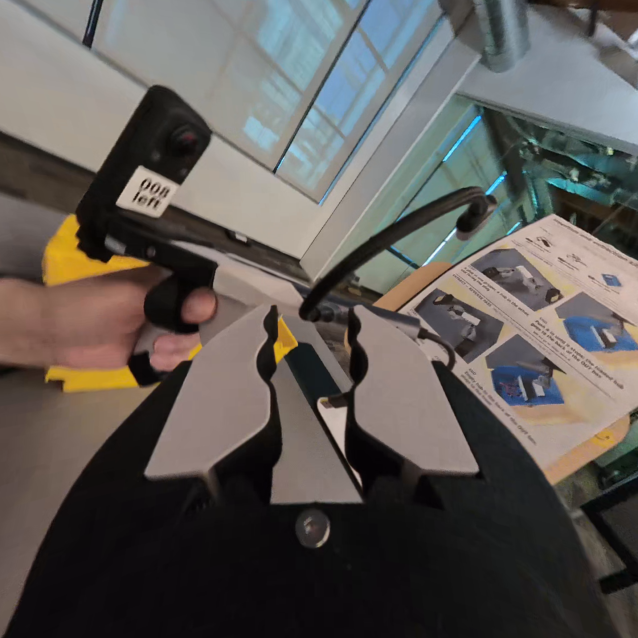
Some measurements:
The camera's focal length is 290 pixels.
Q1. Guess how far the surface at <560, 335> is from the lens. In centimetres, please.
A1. 40.0 cm.

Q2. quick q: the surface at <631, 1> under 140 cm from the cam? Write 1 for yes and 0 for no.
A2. 0

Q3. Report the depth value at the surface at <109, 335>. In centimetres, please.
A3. 18.8 cm.

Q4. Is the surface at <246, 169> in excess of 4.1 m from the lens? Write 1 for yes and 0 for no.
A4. 0

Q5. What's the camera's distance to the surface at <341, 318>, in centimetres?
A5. 15.7 cm.

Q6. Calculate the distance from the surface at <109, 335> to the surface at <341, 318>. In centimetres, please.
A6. 15.1 cm.

